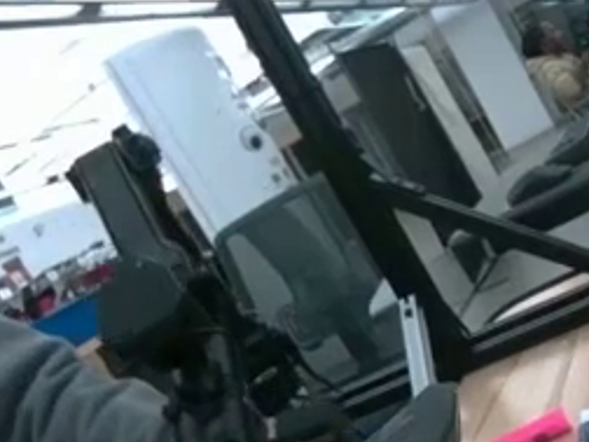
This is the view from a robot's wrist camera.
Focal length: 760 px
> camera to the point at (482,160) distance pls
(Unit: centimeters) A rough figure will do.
Around 437 centimeters.
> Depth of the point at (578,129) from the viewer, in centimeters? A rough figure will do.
Around 129 centimeters.
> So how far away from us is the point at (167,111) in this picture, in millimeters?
Around 3956 millimeters.
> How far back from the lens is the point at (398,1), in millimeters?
Around 4362 millimeters.
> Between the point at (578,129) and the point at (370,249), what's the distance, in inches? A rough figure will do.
Around 26 inches.
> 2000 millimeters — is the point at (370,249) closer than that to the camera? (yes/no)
Yes.
